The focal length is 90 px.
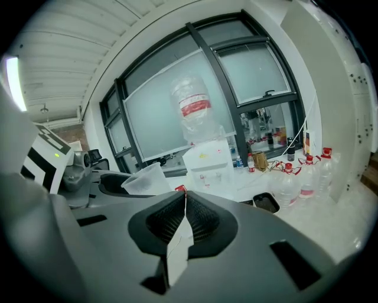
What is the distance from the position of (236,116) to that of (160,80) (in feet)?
3.805

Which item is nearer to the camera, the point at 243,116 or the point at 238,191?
the point at 238,191

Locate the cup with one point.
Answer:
(144,179)

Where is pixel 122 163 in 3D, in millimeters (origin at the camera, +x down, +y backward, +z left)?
(374, -1970, 1676)

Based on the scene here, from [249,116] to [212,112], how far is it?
88.4 cm

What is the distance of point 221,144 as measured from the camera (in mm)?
509

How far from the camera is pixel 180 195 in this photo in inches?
3.66

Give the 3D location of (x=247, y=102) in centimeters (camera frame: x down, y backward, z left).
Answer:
(-50.8, -81.2, -64.6)

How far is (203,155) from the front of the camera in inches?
20.69

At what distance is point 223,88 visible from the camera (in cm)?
84.0

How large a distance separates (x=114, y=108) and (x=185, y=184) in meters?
2.189

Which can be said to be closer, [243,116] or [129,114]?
[243,116]

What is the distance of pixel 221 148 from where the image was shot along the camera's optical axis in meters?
0.478

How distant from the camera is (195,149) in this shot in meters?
0.586

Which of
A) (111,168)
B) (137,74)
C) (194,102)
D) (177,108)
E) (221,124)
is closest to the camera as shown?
(194,102)

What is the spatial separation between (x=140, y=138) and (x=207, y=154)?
1.404 m

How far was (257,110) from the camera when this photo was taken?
1.013 meters

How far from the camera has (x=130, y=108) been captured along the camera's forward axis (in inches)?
55.17
